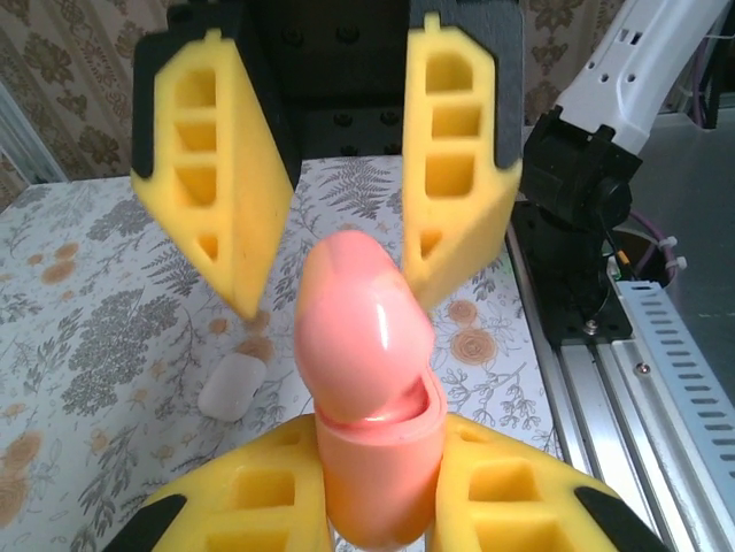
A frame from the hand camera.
What's the camera depth reading for point <302, 432>, in mm? Reply in plain English.
80 millimetres.

What's the camera depth reading for the spot seen at <373, 460>, in mm? Reply in plain English.
Looks like 63 millimetres.

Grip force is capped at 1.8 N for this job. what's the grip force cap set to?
1.8 N

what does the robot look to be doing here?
handling a pink two-part object

Which object has the greater depth, point <616, 321> or point <671, 500>? Reply in plain English.
Point <616, 321> is the farther one.

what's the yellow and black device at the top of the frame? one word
Gripper

Measure the straight-line distance from point <1, 384> to the spot seen at <373, 460>. Answer in mm. Reply in plain English.
I'd say 515 millimetres.

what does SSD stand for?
solid-state drive

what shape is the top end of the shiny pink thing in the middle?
It's smooth and rounded, like the end of an egg.

